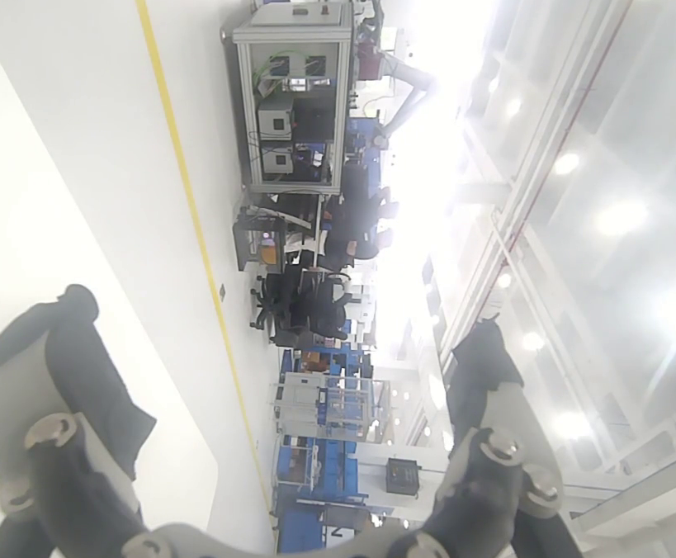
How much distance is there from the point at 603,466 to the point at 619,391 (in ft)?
3.607

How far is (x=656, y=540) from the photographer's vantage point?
15.638 ft

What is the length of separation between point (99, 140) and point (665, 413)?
6.175m

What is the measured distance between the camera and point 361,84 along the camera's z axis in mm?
3675

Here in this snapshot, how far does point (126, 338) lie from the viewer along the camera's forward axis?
44.4cm

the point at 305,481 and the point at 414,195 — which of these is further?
the point at 414,195

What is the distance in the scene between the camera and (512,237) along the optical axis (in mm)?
7057

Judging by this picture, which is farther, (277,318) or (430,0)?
(430,0)

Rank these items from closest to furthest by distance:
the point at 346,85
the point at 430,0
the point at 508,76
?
the point at 346,85 → the point at 430,0 → the point at 508,76

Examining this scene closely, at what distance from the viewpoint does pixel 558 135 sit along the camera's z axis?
6.223m

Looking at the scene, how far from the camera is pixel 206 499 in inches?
30.53

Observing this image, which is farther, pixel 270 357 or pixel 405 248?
pixel 405 248

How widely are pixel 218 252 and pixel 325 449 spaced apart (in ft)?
14.853

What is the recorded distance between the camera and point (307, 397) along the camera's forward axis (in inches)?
229.95

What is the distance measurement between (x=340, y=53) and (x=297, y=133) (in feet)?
2.379

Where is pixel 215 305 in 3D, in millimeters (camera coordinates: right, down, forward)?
(-1032, 233, 2894)

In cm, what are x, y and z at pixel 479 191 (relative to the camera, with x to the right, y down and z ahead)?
(236.1, -146.3, 698.1)

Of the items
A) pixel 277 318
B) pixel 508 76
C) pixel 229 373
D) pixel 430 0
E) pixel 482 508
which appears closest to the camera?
pixel 482 508

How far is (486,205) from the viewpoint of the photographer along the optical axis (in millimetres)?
7288

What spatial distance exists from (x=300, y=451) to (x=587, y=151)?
6245mm

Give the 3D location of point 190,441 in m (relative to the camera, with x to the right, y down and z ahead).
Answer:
(-0.301, 0.328, 0.677)

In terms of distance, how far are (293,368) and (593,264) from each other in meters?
4.613

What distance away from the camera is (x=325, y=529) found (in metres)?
5.679
